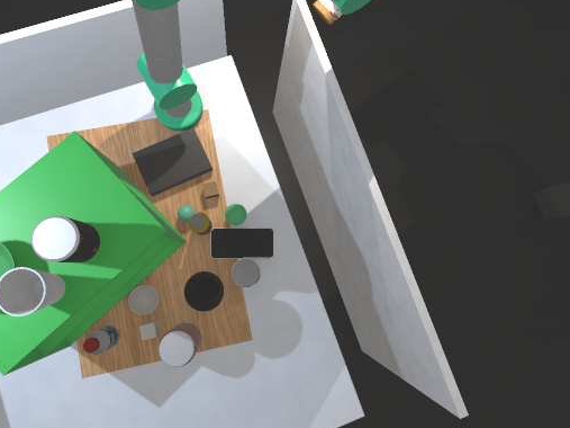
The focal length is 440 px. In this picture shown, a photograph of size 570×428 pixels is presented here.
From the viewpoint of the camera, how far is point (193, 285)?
1054mm

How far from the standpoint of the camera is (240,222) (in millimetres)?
1083

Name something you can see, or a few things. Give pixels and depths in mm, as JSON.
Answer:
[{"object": "ball", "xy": [143, 300], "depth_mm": 1013}, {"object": "can", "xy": [64, 240], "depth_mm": 692}, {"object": "box", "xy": [172, 161], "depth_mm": 1095}, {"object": "cup", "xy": [27, 291], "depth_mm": 754}]

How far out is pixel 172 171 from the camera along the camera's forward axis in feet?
3.583

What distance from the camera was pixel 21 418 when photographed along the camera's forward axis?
102.0 centimetres

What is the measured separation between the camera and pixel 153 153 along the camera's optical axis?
1.093m

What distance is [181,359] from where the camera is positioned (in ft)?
3.084

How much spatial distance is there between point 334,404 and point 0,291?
0.782 meters

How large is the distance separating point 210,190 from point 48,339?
478 mm

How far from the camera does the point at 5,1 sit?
1753 mm

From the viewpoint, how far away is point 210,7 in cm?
108.4

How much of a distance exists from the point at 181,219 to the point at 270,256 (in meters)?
0.240

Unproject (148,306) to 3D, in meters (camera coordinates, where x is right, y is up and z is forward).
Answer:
(-0.318, -0.216, 1.020)

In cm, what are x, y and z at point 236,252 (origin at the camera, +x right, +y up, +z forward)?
(-12.3, -9.8, 110.6)
